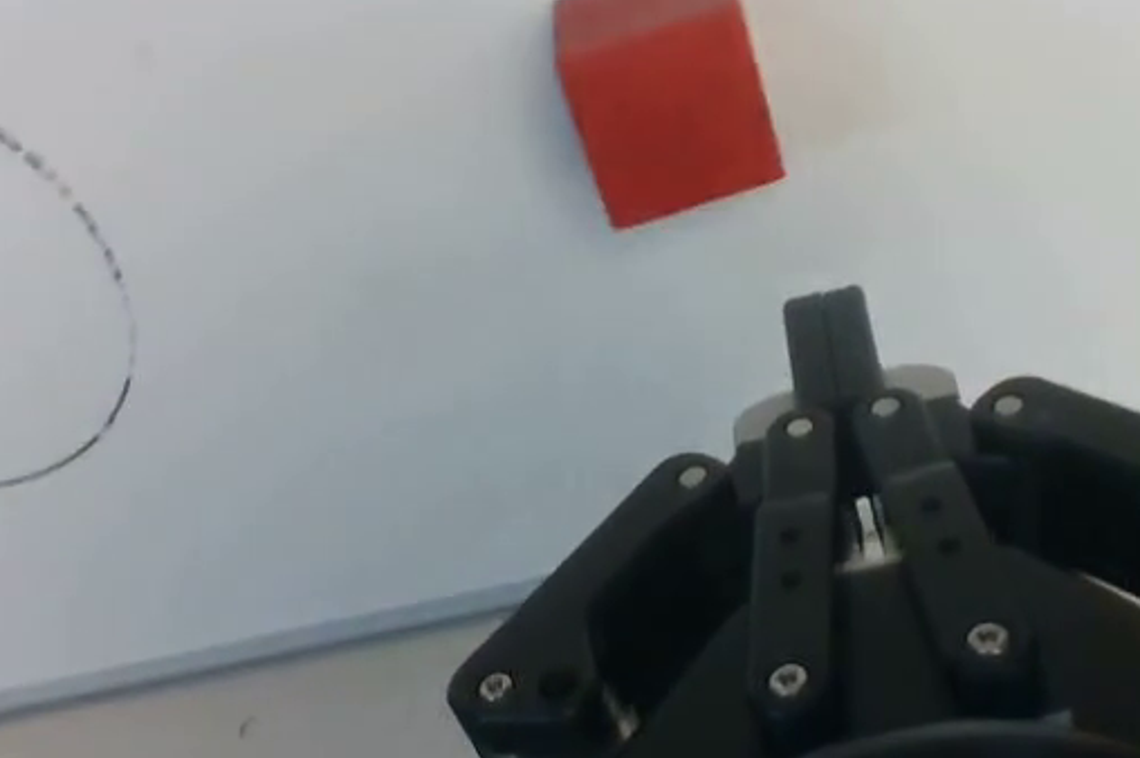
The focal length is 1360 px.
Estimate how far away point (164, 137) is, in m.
0.405
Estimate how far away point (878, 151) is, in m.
0.417
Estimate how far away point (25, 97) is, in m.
0.395
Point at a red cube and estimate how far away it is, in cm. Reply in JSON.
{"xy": [660, 81], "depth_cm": 34.8}
